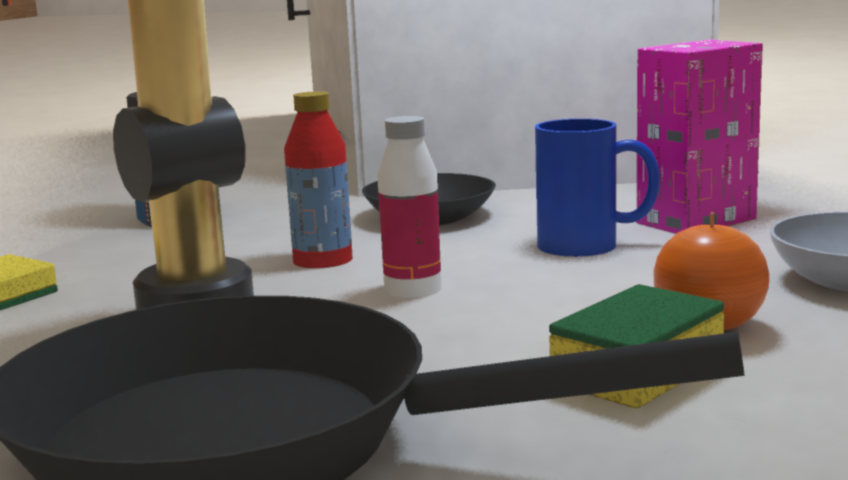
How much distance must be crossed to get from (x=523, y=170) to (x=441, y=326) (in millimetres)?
437

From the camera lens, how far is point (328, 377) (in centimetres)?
68.9

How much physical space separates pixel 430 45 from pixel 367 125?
0.11 m

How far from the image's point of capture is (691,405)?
63.4cm

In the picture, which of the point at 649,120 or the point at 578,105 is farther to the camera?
the point at 578,105

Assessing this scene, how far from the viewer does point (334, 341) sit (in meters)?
0.69

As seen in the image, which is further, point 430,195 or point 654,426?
point 430,195

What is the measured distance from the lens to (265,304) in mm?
719

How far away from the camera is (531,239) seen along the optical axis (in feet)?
3.26

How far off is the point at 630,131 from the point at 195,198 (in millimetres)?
558

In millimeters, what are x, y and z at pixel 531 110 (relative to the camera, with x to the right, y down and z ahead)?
(115, -138, 1169)

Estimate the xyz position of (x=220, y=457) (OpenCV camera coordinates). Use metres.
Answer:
(-0.093, 0.099, 0.497)

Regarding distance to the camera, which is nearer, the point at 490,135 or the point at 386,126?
the point at 386,126

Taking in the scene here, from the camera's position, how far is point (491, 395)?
1.842 feet

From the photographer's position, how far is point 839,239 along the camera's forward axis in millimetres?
883

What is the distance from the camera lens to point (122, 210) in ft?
3.87

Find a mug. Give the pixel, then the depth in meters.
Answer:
(583,186), 0.917 meters

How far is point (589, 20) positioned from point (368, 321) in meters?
0.58
